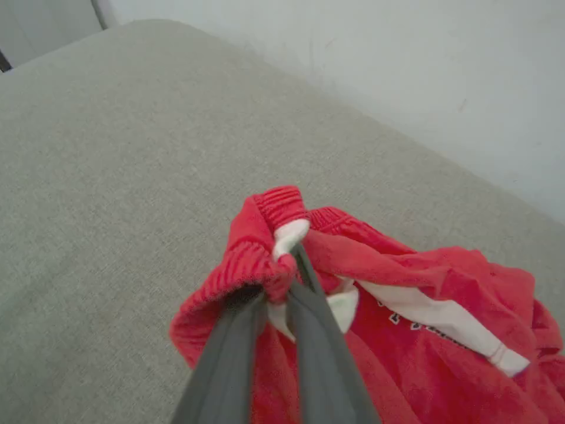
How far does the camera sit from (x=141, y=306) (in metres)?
0.202

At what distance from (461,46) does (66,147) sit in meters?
0.486

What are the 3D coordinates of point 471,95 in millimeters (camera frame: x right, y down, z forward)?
(253, -157, 396)

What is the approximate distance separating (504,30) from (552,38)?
0.049 meters

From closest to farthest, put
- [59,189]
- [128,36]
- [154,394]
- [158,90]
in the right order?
[154,394]
[59,189]
[158,90]
[128,36]

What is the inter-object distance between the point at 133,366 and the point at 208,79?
37.3cm

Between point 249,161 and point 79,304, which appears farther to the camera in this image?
point 249,161

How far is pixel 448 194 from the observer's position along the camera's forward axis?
0.932ft

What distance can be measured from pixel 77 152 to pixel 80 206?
0.280 ft

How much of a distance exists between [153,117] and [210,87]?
0.096 metres

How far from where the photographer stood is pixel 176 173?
28.4 centimetres

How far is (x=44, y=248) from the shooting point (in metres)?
0.235

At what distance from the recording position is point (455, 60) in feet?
1.260

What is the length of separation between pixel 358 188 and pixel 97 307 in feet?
0.790

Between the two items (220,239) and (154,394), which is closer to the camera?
(154,394)

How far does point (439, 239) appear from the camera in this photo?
0.243 metres

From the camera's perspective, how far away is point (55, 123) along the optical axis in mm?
345

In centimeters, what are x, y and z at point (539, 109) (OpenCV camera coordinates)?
(31.6, -12.7, 35.6)

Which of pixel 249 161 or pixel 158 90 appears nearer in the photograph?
pixel 249 161

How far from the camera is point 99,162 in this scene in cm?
29.6

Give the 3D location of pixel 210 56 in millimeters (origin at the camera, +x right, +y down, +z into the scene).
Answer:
(-116, -249, 474)

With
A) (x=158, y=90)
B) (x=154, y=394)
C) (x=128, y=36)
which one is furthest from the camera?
(x=128, y=36)

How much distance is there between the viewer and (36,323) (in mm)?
200
